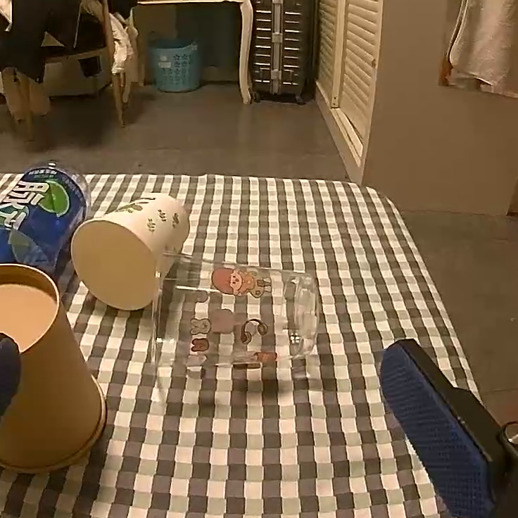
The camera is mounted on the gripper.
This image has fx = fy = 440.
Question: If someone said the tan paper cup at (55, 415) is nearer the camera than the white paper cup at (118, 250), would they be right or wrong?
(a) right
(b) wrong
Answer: (a)

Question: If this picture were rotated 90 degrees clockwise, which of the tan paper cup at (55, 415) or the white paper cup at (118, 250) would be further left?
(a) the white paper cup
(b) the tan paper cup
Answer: (b)

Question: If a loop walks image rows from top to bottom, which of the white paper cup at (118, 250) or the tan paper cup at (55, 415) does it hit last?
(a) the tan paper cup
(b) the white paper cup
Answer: (a)

